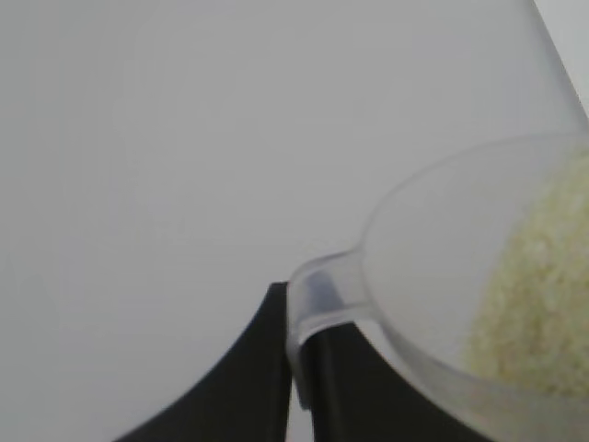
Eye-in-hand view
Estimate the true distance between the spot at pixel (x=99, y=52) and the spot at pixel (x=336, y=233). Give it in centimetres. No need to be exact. 27 centimetres.
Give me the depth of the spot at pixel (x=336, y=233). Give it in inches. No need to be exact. 16 inches.
